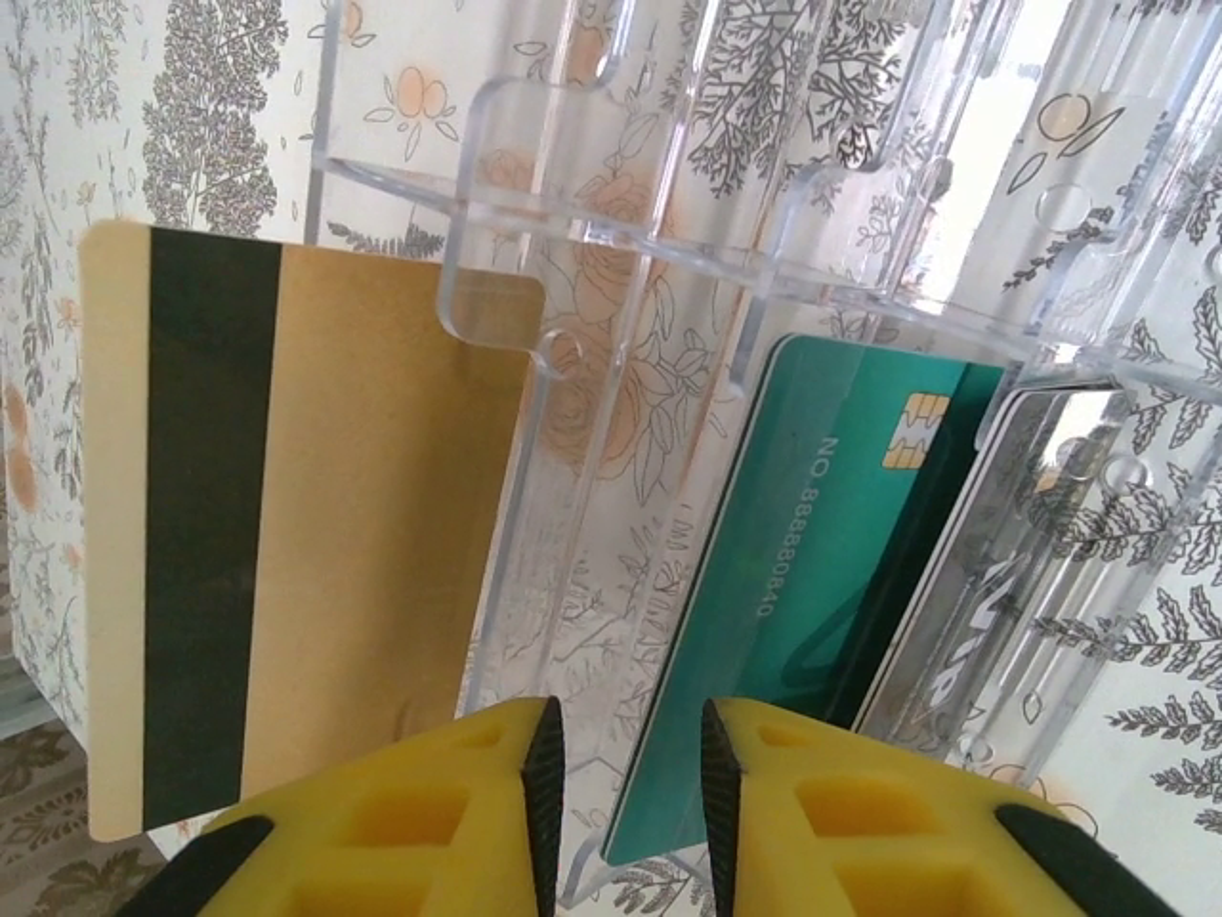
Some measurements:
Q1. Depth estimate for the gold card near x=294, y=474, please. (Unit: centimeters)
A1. 9.2

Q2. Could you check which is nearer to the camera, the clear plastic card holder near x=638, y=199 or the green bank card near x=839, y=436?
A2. green bank card

